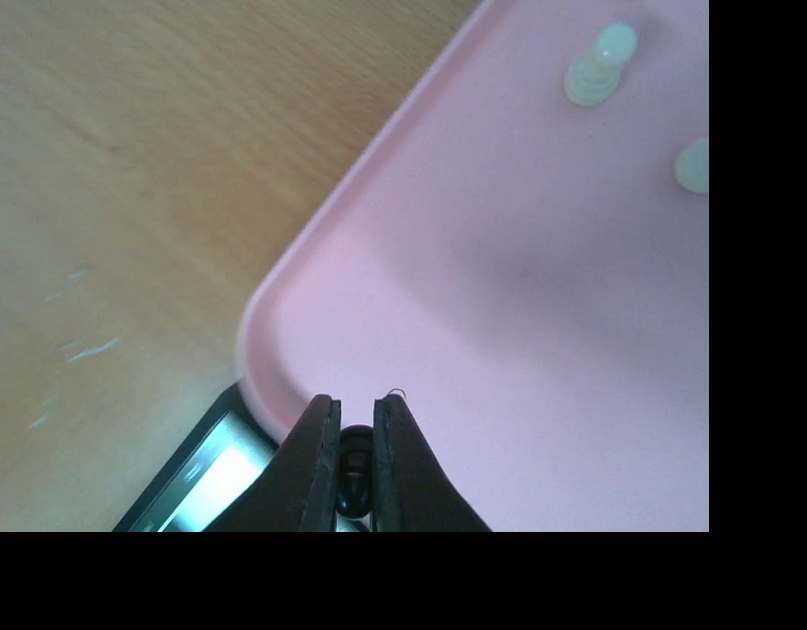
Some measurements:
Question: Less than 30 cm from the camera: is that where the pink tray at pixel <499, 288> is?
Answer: yes

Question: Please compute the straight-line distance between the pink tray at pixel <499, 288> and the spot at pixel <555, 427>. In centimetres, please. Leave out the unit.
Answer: 4.8

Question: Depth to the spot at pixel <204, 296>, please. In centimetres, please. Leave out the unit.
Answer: 16.6

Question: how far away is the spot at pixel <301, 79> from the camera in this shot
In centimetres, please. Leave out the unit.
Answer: 15.7

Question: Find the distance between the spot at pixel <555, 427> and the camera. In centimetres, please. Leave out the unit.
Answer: 13.8

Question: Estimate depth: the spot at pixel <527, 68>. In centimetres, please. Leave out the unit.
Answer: 13.9

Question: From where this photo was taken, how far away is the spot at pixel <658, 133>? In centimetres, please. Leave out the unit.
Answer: 13.1

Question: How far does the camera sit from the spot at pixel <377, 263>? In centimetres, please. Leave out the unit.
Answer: 14.9

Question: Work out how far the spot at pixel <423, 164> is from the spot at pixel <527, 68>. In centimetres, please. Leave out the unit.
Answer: 4.5

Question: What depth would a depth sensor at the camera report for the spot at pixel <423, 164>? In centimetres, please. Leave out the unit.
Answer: 14.6

